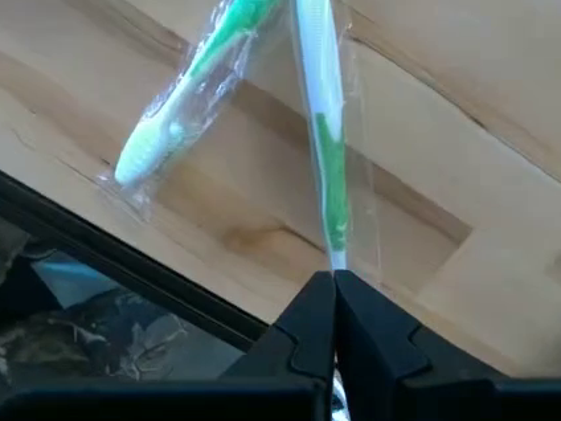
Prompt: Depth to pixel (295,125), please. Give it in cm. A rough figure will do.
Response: about 17 centimetres

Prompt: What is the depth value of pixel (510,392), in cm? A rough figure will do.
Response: about 3 centimetres

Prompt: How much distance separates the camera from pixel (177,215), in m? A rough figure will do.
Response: about 0.19 metres

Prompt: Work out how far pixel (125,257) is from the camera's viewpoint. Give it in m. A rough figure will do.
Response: about 0.20 metres

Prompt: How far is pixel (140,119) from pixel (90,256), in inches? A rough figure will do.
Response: about 3 inches

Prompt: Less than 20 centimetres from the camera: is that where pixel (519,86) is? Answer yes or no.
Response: yes

